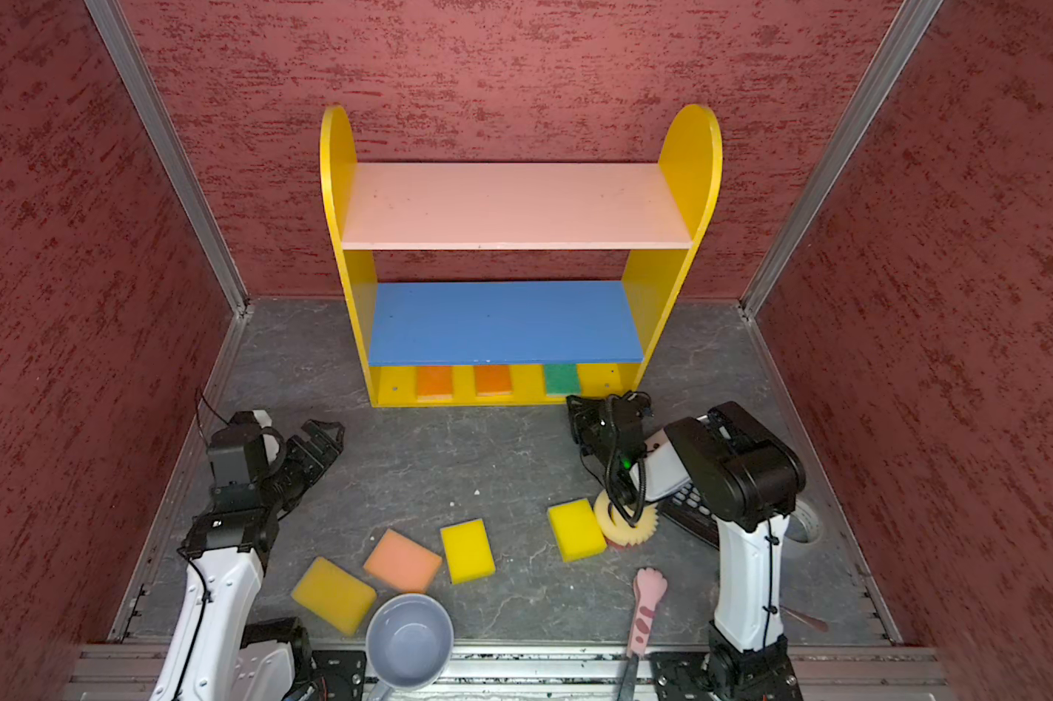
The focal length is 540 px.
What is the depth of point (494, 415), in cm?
104.6
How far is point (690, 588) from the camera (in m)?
0.840
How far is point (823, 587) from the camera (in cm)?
84.7
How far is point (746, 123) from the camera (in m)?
0.949
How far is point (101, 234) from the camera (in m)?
0.818
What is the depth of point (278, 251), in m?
1.174
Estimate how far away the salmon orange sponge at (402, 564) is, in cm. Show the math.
Edges: (372, 547), (433, 581)
Actual size ≈ 11.0 cm
Size in the image = √((433 − 372)² + (581 − 547)²) = 70 px
Depth = focal length × actual size ÷ size in the image = 540 × 11.0 ÷ 70 = 84.9 cm
